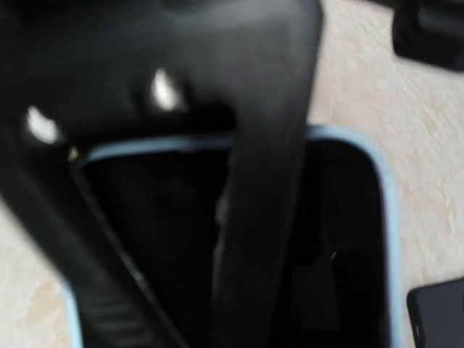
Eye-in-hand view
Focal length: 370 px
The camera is 23.3 cm above the work surface.
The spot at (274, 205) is 19.1 cm above the work surface.
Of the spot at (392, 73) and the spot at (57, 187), the spot at (392, 73) is lower.
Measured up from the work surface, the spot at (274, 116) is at 19.9 cm.
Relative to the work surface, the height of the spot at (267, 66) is 20.2 cm.
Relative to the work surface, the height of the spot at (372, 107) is 0.0 cm.
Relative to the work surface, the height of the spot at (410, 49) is 19.5 cm.
